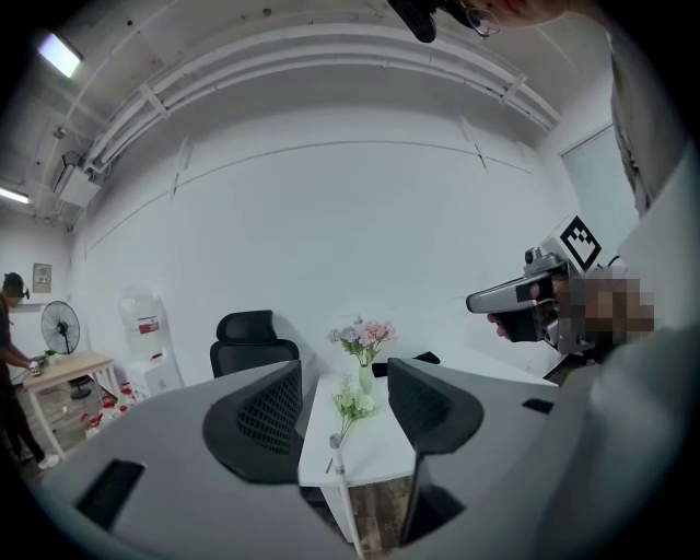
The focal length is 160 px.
Distance from camera to the point at [246, 185]: does it exceed 0.4 m? True or false? True.
Let me know whether the point at [289, 424] is farther from the camera than 0.031 m. True or false? True.
For the log: distance between the point at [351, 164] and the point at [289, 424]? Report lengths in m. 1.138 m.
Check whether the distance from the camera to the point at [419, 300] exceeds 0.4 m. True or false? True.
How far into the scene is the point at [269, 153], counting from the camera? Report lengths in m. 0.877 m.
